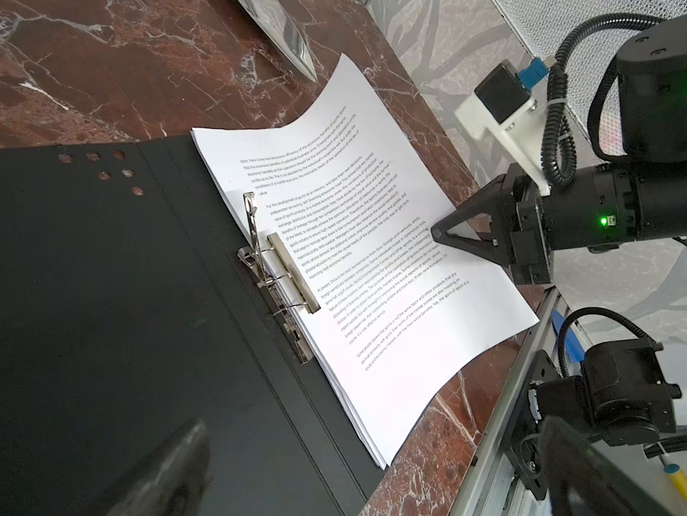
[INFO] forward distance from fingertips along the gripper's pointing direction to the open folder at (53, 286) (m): 0.100
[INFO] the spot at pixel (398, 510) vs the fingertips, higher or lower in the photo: lower
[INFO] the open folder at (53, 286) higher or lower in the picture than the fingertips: higher
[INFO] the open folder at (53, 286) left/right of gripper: left
